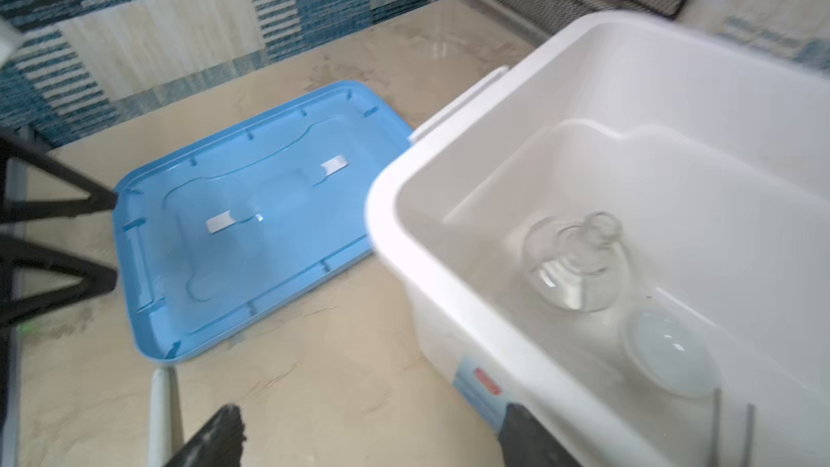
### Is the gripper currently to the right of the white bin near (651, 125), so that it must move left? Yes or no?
no

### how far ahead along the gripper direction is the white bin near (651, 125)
Around 192mm to go.

